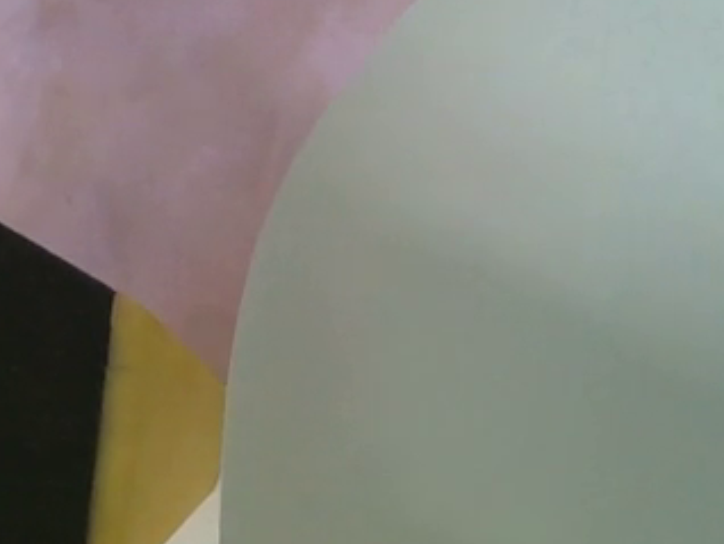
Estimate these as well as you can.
In this image, the depth of pixel x=410, y=281 is roughly 13.6 cm.
The camera's distance to pixel x=360, y=401 comes out to 13.5 cm.
Pixel x=51, y=474 sits 9.3 cm from the camera.
Pixel x=283, y=185 is at a depth of 15.1 cm.
